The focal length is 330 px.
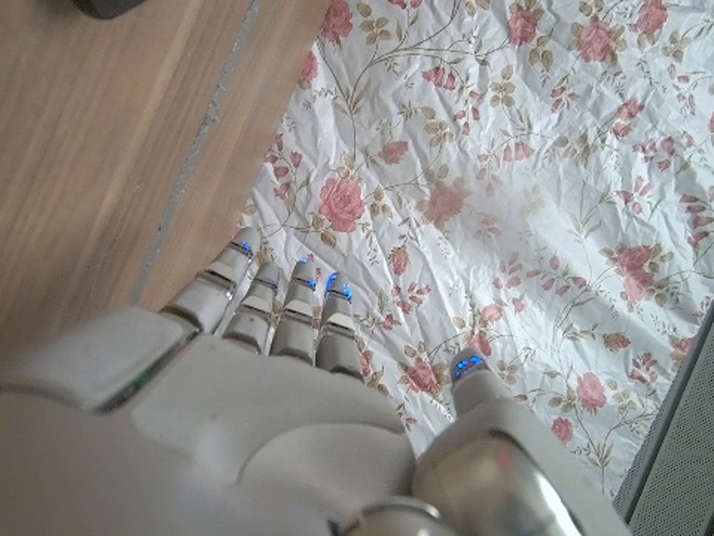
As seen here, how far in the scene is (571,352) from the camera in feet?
2.070

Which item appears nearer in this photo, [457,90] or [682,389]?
[457,90]

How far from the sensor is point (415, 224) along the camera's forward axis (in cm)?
57.8

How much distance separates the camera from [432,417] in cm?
58.9

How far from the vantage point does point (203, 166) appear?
0.291m

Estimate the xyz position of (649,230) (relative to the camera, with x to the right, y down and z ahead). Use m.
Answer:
(0.496, -0.059, 0.626)

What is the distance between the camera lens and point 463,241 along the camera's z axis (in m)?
0.591

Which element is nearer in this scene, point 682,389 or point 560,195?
point 560,195

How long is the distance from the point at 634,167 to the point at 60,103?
760 mm

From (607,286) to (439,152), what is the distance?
1.219ft

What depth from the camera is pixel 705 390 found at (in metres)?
1.255

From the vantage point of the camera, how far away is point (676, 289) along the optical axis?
2.121ft

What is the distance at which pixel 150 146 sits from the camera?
20.1cm

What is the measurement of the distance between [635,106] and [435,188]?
34.2 cm

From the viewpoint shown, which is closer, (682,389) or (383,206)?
(383,206)

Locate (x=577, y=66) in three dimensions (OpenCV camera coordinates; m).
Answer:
(0.349, -0.297, 0.582)

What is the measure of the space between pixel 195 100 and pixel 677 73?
29.91 inches
